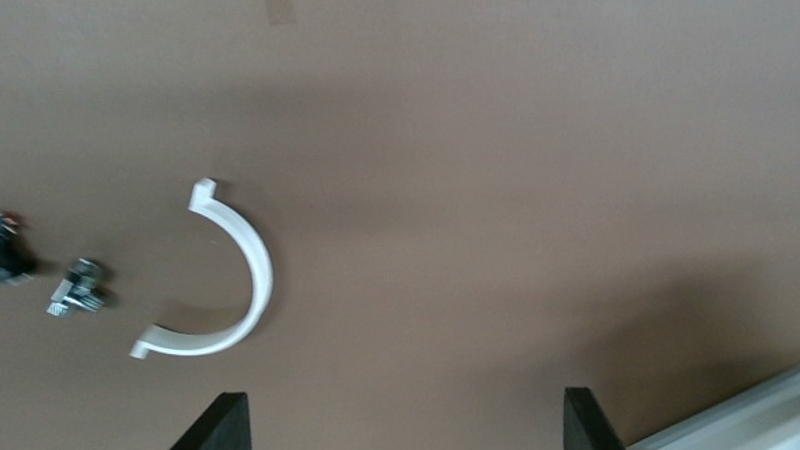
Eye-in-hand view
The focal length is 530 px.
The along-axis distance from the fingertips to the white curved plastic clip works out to 13 in.
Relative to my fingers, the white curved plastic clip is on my left.
